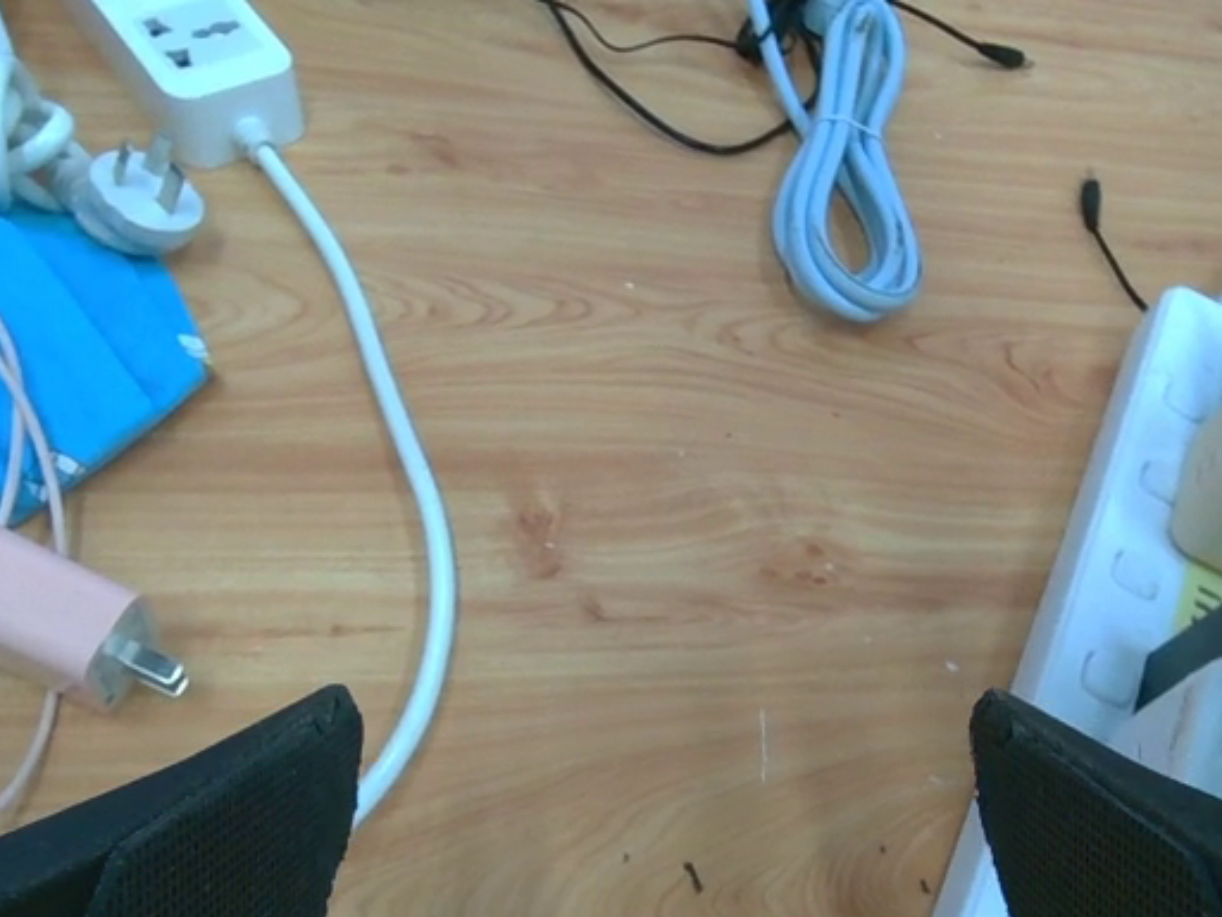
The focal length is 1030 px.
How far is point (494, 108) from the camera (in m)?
0.426
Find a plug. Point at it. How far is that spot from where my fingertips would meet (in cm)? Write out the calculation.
Where the fingertips would meet: pixel (658, 710), depth ≈ 14.9 cm
Plug: pixel (17, 601), depth ≈ 24.6 cm
Ahead = object depth - fingertip depth = 24.6 - 14.9 = 9.7 cm
Right of the fingertips ≈ -15.5 cm
Down from the fingertips ≈ -1.4 cm
Distance = sqrt(ahead^2 + right^2 + down^2) = sqrt(9.7^2 + (-15.5)^2 + (-1.4)^2) = 18.3 cm
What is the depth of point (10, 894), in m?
0.076
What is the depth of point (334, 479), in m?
0.327
